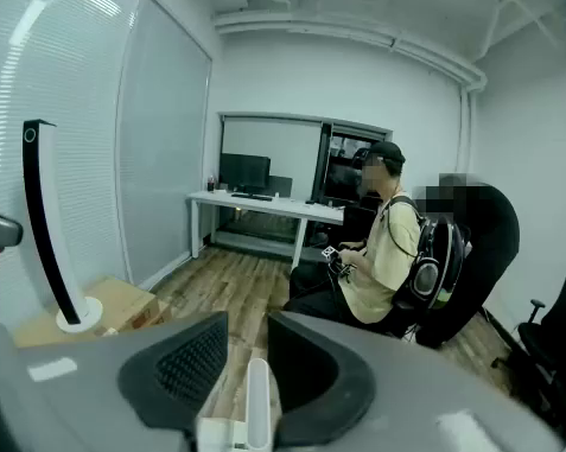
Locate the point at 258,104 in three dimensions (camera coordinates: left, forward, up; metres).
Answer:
(0.263, 2.008, 1.534)

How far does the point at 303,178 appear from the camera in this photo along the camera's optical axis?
238.0 centimetres

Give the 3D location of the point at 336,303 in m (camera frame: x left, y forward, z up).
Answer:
(-0.288, 0.912, -0.400)

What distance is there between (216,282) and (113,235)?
1.027m

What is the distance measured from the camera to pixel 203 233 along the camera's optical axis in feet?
7.326

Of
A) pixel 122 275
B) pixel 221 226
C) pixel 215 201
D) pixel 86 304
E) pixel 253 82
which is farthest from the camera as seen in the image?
pixel 221 226

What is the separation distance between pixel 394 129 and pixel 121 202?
9.628 feet

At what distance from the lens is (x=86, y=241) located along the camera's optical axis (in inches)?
26.03

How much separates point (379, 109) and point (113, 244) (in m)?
3.035

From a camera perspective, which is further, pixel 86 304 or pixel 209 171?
pixel 209 171

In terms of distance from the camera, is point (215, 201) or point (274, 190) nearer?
point (215, 201)

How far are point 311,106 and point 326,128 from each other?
1.165 ft

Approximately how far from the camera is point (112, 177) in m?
0.792

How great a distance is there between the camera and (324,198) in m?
2.122

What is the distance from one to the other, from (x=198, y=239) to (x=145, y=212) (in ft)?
3.158

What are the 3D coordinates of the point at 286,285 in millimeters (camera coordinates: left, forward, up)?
(-47, 1827, -612)

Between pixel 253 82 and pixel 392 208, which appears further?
pixel 253 82

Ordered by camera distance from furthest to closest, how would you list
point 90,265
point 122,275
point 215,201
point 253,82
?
point 253,82
point 215,201
point 122,275
point 90,265

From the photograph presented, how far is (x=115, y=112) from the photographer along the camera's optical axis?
69.1 centimetres

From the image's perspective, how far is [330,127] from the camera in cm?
219.3

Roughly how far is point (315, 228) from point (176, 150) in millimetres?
2125

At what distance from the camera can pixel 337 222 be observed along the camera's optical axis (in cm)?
163.7

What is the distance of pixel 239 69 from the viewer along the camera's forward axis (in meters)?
1.850
